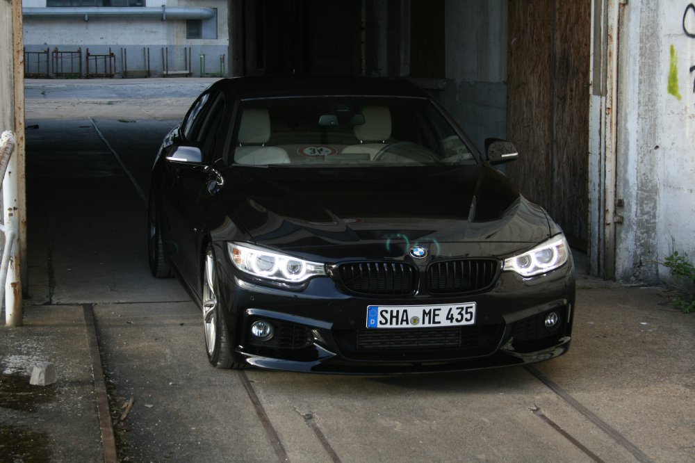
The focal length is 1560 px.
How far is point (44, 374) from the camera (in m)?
7.799
